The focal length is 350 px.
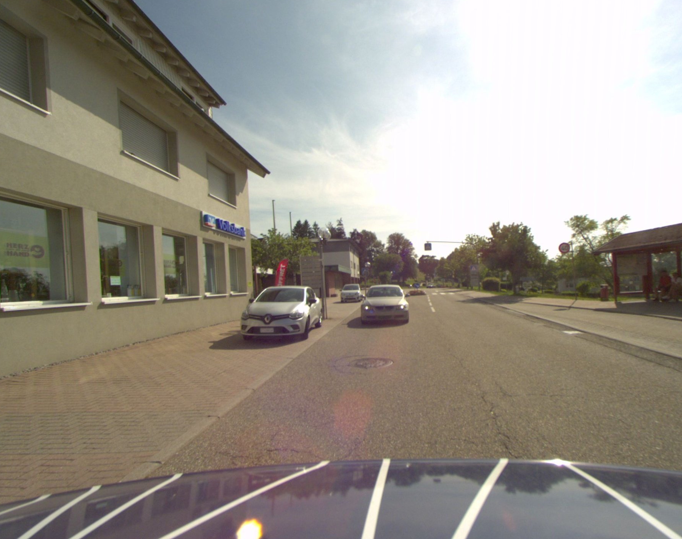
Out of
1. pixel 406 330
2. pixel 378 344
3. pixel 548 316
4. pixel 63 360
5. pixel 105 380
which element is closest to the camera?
pixel 105 380

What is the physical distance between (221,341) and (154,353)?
1.80 metres

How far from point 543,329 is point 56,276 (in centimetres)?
1204

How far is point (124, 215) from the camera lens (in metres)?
9.08

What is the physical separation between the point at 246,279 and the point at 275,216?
7.77m

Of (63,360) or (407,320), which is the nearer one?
(63,360)

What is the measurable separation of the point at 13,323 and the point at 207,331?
5750 millimetres

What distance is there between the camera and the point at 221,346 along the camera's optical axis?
9.49 m

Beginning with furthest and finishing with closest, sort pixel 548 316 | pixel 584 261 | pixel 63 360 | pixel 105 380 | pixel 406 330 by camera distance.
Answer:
1. pixel 584 261
2. pixel 548 316
3. pixel 406 330
4. pixel 63 360
5. pixel 105 380

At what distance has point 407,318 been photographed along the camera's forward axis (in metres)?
13.5

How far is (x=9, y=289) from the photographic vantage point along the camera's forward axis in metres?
7.57

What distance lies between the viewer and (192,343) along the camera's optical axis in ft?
32.5

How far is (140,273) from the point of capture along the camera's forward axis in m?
9.95

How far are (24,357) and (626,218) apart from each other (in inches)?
3109

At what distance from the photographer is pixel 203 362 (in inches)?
306

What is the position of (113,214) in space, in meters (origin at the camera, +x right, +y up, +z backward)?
(-5.04, 1.21, -8.73)

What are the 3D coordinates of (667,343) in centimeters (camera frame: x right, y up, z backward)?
(728, -163, -673)

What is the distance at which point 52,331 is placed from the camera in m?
7.09

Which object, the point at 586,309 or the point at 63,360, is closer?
the point at 63,360

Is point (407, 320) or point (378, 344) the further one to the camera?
point (407, 320)

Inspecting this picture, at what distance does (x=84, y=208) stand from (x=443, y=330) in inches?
364

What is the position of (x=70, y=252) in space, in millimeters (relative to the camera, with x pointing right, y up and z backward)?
(-5341, 306, -7857)

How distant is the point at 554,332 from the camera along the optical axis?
9.10 m
